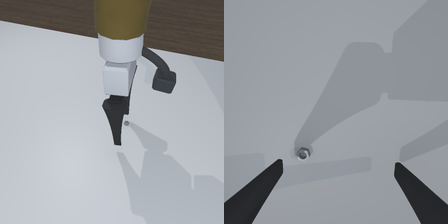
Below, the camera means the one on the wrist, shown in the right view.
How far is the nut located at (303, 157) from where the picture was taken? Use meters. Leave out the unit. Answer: 0.13
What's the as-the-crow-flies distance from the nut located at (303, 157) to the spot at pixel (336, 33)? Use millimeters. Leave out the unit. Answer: 100
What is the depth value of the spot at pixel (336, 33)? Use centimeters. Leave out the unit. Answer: 12
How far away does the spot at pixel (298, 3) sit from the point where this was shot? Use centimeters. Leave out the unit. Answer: 11
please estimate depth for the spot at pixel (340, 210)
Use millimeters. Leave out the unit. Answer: 143
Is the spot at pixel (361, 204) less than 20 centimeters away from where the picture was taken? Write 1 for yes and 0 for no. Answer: 1
